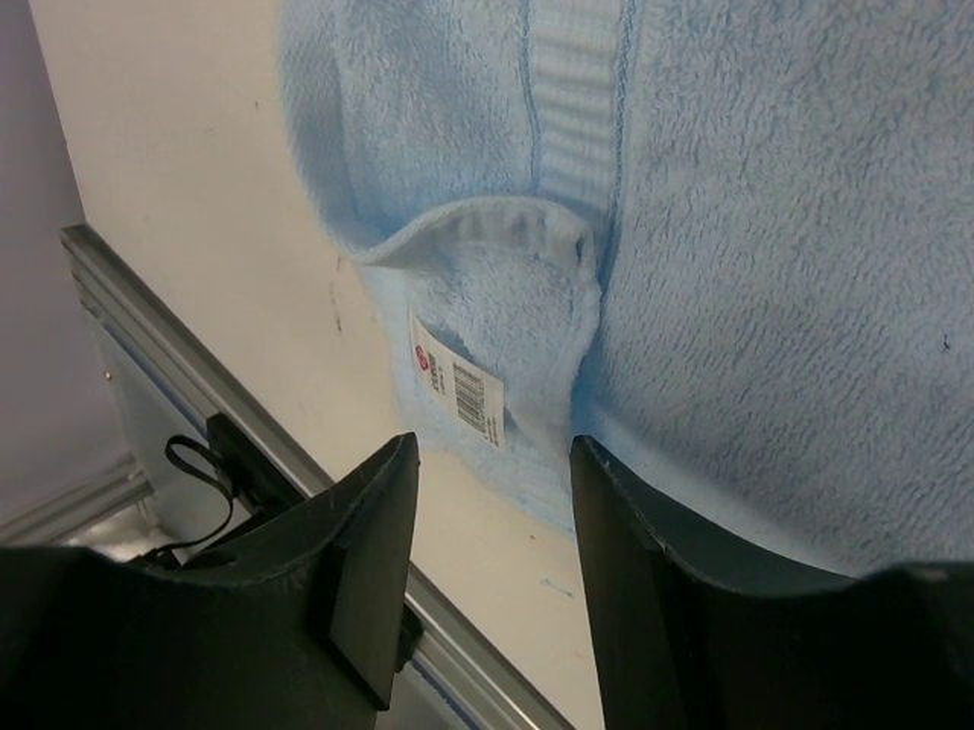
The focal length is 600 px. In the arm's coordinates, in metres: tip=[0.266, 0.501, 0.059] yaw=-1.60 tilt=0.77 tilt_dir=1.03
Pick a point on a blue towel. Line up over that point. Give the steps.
Blue towel: pixel (685, 216)
Going straight down, the gripper lands at: (558, 399)
Gap right in the image ≈ 0.024 m
Gap up in the image ≈ 0.055 m
Image right, in the arm's axes = (cos(yaw), sin(yaw)) = (cos(-1.60), sin(-1.60)) = (-0.029, -1.000)
Image up, in the arm's axes = (-sin(yaw), cos(yaw)) = (1.000, -0.029)
Move = gap right · image right + gap up · image up = 0.024 · (-0.029, -1.000) + 0.055 · (1.000, -0.029) = (0.054, -0.026) m
Goal = tip + move = (0.266, 0.501) + (0.054, -0.026) = (0.320, 0.475) m
Length of the move = √(0.054² + (-0.026)²) = 0.060 m
Already lined up (within 0.02 m)? 0.060 ≥ 0.02, so no
